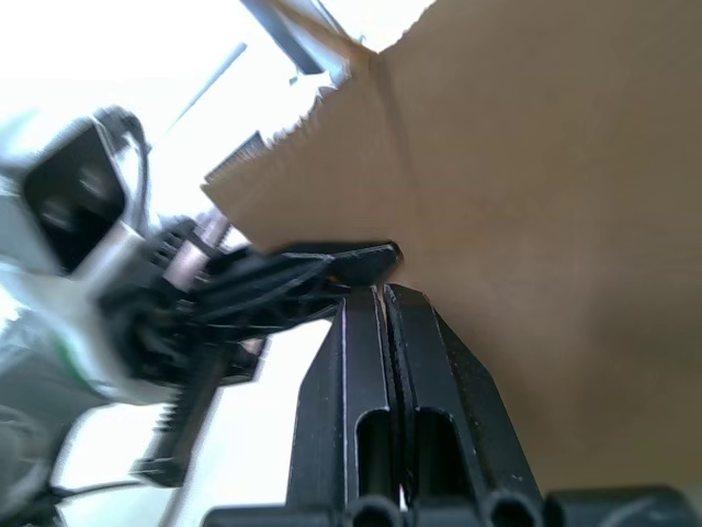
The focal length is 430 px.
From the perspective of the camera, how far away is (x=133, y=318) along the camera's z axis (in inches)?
5.33

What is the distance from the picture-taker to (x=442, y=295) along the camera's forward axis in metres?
0.102

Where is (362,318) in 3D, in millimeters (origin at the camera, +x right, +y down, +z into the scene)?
(3, 10, 79)

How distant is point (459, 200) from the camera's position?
9.8 cm

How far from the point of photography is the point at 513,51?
0.073 metres

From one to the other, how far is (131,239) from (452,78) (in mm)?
107

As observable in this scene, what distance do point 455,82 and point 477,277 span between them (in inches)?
1.71

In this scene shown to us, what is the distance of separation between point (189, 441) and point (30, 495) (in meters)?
0.113

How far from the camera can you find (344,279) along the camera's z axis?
0.114 m

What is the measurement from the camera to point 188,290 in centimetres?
13.4

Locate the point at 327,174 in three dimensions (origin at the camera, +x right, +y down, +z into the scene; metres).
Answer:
(-0.004, -0.021, 0.101)

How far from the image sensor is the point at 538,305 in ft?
0.310

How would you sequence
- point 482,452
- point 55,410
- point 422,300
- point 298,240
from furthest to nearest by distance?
1. point 55,410
2. point 298,240
3. point 422,300
4. point 482,452

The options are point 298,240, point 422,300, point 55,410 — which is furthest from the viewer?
point 55,410

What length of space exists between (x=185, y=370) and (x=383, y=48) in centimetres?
11.4

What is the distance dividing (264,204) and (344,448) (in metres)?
0.073

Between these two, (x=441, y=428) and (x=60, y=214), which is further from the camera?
(x=60, y=214)

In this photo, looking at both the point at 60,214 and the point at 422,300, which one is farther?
the point at 60,214

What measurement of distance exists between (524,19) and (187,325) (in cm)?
12.2

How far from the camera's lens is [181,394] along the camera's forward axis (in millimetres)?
136

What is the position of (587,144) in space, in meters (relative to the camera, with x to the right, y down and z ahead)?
(0.044, -0.022, 0.078)

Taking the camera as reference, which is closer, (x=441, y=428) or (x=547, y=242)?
(x=441, y=428)

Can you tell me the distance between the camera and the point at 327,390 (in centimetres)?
6.7
